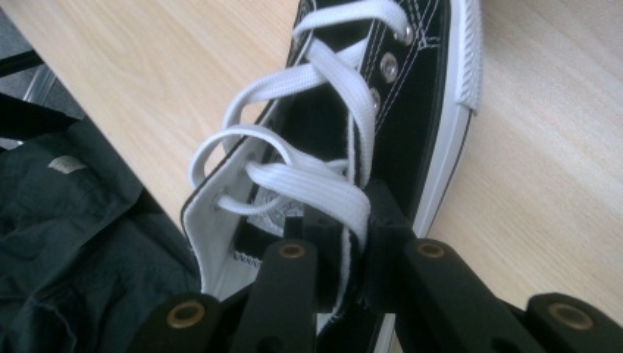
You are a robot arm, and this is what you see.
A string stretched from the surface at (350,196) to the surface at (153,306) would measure 32.2 cm.
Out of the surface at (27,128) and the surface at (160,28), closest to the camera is the surface at (160,28).
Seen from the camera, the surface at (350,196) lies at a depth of 8.5 cm.
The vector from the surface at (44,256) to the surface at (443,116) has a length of 38.0 cm.
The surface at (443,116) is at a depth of 11.5 cm.
